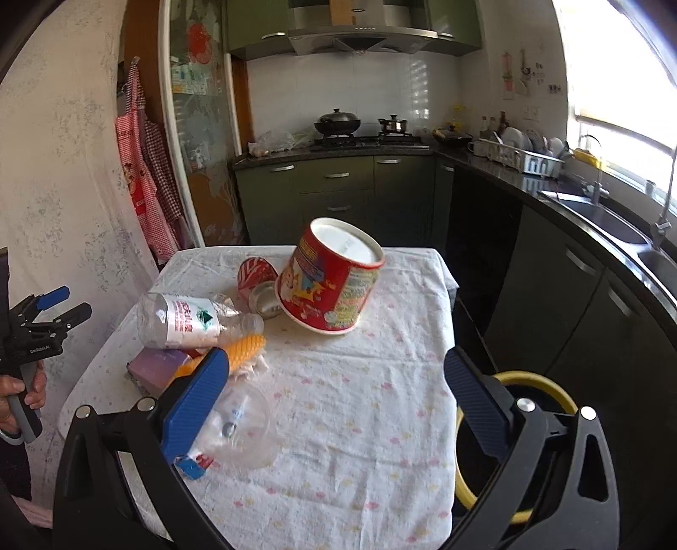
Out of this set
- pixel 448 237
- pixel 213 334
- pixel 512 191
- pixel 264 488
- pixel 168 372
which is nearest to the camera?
pixel 264 488

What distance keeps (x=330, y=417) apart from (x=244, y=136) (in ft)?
6.382

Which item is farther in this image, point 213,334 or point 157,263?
point 157,263

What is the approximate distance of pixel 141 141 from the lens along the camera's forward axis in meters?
0.802

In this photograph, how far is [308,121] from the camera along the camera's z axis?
1723 millimetres

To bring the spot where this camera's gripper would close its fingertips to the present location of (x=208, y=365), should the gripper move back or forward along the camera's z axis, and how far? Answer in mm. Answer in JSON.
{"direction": "back", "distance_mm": 38}

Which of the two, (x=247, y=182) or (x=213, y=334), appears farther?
(x=247, y=182)

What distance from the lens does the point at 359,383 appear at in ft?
0.949

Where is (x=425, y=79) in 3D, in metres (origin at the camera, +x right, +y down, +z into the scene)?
(0.700, -1.552, 1.504)

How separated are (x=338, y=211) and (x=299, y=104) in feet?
3.090

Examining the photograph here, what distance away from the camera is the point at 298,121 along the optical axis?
1720mm

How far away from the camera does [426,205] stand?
62.43 inches

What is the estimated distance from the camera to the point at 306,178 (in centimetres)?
151.2

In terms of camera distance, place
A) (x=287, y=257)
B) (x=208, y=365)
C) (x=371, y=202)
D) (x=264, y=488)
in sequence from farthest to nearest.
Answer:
(x=371, y=202)
(x=287, y=257)
(x=264, y=488)
(x=208, y=365)

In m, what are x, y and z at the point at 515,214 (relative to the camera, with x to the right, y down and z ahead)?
(0.638, -0.224, 0.744)

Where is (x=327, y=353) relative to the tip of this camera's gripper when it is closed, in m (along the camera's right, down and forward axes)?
(-0.012, 0.063, 0.204)

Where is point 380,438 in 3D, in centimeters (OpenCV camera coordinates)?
(4.6, 16.6, 22.8)

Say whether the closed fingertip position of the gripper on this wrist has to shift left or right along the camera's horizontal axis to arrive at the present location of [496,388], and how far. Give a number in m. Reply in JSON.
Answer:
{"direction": "right", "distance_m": 0.055}

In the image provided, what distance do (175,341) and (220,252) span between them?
0.348 metres

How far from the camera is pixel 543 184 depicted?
0.764m

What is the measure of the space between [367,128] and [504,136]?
103.3 cm

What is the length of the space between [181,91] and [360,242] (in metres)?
1.221

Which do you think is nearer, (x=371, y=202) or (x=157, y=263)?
(x=157, y=263)

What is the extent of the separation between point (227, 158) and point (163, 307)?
4.917 ft

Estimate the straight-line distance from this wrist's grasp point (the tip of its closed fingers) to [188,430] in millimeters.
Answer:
82

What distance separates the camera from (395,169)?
146.7cm

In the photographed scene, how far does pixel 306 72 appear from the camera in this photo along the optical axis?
4.945 feet
